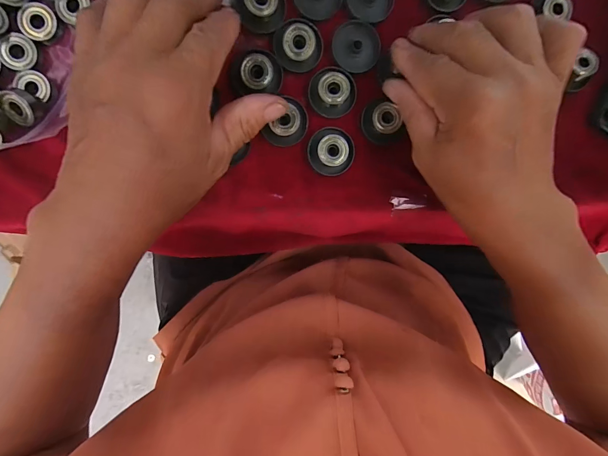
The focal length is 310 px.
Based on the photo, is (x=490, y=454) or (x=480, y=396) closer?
(x=490, y=454)

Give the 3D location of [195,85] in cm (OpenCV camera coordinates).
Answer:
(-5.0, -6.5, 14.3)

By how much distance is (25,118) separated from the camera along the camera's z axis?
19.2 centimetres

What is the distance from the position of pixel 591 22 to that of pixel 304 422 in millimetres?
346

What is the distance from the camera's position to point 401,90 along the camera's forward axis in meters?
0.20

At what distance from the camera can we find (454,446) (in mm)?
171

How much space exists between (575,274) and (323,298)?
171 mm

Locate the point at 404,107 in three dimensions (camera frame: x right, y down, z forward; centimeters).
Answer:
(6.4, -7.7, 19.9)

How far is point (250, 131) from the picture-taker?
18.0 cm

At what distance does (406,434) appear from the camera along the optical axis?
0.553ft

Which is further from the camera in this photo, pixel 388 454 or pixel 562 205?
pixel 562 205

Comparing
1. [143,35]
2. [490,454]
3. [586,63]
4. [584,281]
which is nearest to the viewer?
[143,35]

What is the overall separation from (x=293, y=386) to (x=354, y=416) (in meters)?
0.04

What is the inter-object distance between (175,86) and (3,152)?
5.57 inches

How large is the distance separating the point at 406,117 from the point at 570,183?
5.57 inches

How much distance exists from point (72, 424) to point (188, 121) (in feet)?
0.74

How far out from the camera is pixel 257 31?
209 mm

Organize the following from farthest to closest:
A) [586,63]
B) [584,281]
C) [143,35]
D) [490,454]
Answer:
[586,63]
[584,281]
[490,454]
[143,35]

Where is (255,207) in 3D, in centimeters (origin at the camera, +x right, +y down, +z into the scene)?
(-3.5, -1.4, 22.1)

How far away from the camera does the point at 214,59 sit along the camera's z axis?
15.4cm

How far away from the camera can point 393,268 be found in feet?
1.20

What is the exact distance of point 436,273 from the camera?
1.294 feet

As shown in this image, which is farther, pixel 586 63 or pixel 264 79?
pixel 586 63
